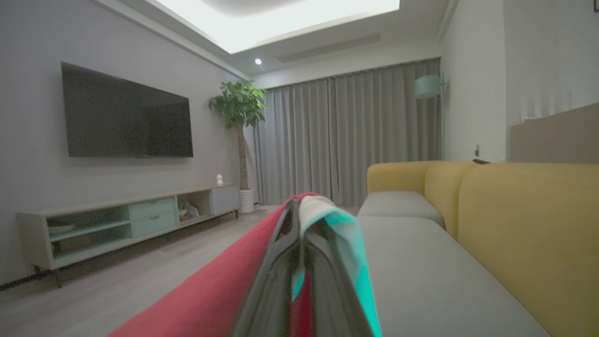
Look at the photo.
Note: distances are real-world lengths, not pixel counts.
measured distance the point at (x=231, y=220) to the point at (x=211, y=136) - 1.2 metres
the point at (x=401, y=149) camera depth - 3.3 metres
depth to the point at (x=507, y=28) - 1.3 metres
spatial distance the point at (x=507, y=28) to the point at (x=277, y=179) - 3.3 metres
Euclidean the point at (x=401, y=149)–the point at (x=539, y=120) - 2.3 metres
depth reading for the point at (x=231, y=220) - 3.1 metres
